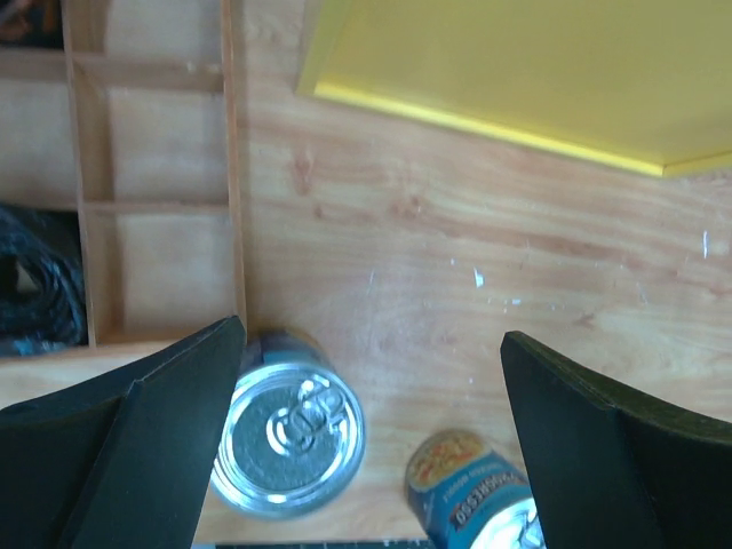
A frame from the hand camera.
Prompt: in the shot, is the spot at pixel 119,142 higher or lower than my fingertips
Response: Higher

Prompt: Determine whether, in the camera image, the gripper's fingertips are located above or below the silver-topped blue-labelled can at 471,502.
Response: Above

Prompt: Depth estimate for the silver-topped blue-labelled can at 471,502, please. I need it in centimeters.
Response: 28.6 centimeters

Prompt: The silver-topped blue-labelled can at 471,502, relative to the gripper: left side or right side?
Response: Right

